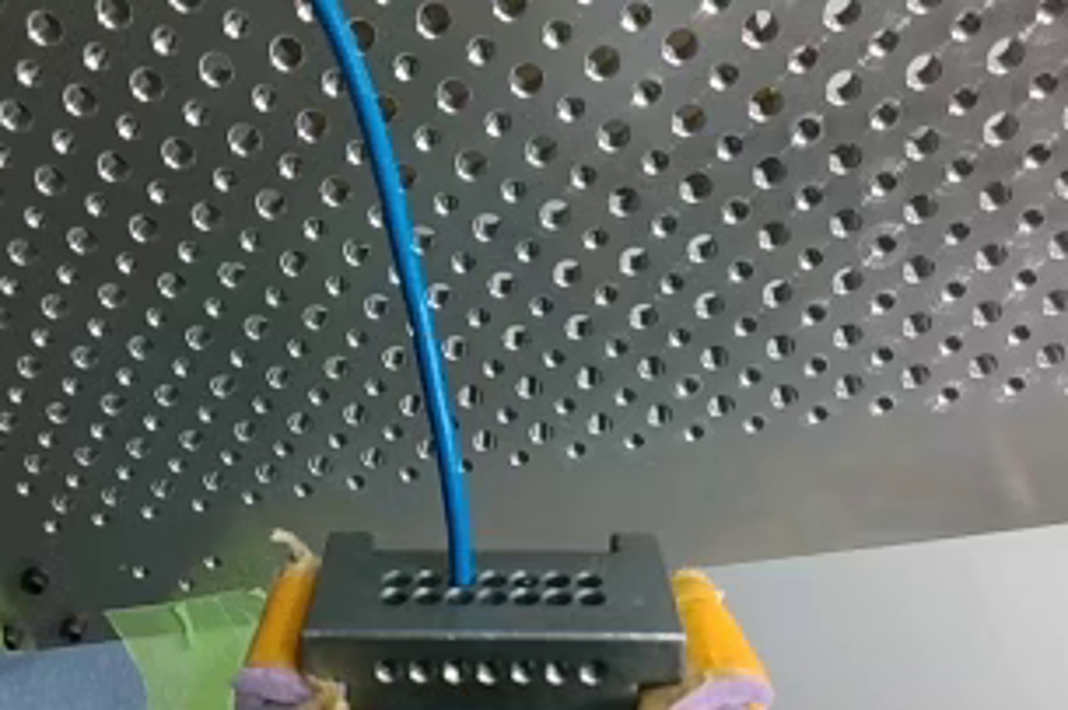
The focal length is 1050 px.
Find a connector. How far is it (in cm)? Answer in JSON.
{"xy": [491, 606], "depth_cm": 11.5}
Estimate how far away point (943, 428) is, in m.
0.350
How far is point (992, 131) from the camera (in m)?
0.285
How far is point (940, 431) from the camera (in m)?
0.351
